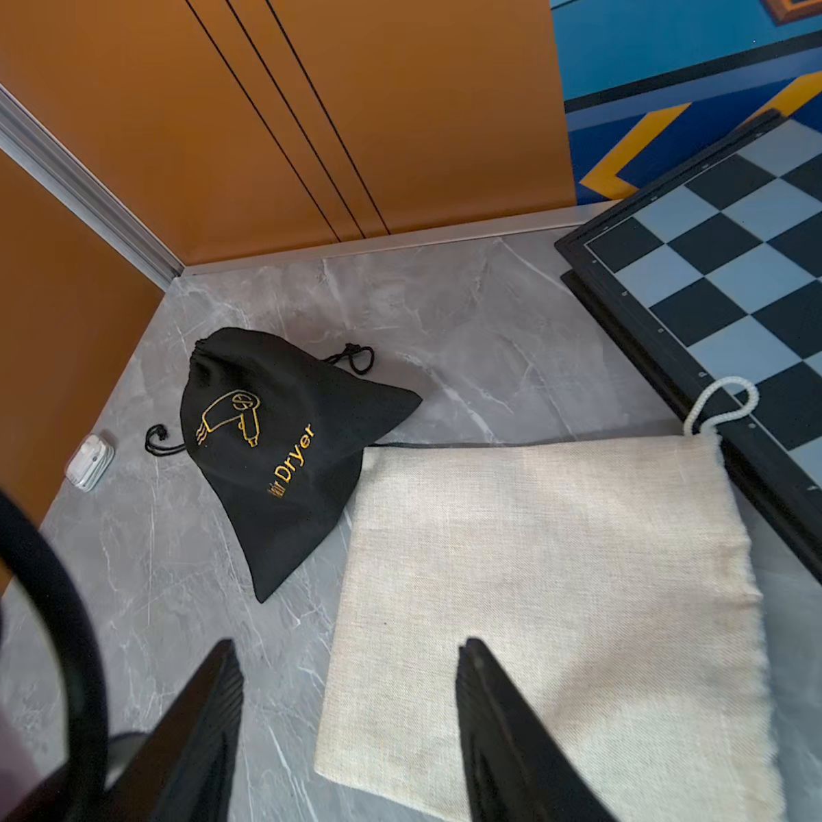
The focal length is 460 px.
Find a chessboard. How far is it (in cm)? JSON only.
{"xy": [788, 266], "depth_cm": 26.5}
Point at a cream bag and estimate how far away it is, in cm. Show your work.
Position in the image: (574, 552)
Opposite edges: (335, 626), (759, 599)
Apparent span = √((759 − 335)² + (626 − 599)²) = 425 px
True span ≈ 24.5 cm
Depth = focal length × true span ÷ apparent span = 460 × 24.5 ÷ 425 = 26.5 cm
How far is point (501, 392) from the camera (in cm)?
36.2
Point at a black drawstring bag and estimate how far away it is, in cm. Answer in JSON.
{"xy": [281, 420], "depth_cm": 36.6}
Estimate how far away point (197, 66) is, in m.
0.44
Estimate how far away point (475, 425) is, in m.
0.36
